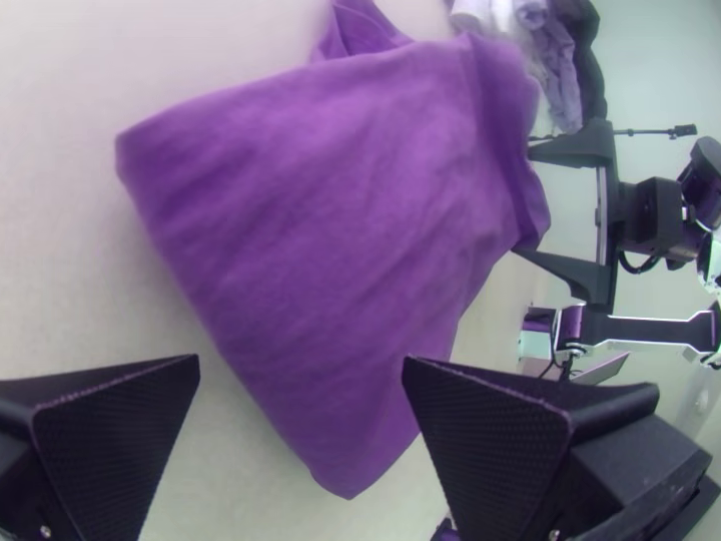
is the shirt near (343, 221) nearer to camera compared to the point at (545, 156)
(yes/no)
yes

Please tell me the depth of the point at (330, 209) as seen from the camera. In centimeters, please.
The depth of the point at (330, 209) is 9.9 centimeters.

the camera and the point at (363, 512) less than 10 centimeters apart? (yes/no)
no

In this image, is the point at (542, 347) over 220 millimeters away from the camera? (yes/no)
yes

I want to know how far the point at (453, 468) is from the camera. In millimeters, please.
The distance between the lens and the point at (453, 468) is 79 millimeters.

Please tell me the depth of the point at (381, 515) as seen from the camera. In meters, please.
The point at (381, 515) sits 0.231 meters from the camera.

